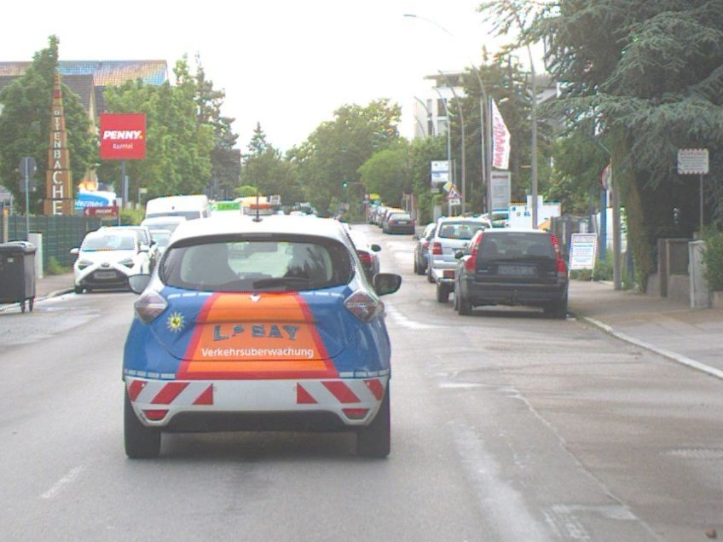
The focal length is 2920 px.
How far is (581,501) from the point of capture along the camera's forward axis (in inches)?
608

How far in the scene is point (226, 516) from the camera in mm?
14870

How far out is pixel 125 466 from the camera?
17.7 meters

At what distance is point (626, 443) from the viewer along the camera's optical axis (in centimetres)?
1922

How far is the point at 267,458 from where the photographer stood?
17959mm

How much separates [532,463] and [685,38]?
99.8ft

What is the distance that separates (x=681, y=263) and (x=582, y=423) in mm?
35336

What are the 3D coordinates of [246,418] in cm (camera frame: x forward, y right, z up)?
(1760, -69, -88)

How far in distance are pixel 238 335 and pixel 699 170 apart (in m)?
38.1

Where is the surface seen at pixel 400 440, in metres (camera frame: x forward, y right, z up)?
(17.76, 0.24, -1.02)

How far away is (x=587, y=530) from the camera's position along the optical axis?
13.9 m

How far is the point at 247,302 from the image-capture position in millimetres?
17653

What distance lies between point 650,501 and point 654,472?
1824mm

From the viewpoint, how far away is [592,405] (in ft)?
75.8

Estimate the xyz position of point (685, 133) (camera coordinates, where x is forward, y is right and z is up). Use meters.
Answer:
(46.92, 5.19, 2.20)

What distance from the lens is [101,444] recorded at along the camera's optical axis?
19306 mm

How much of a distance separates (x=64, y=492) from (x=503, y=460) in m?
3.65
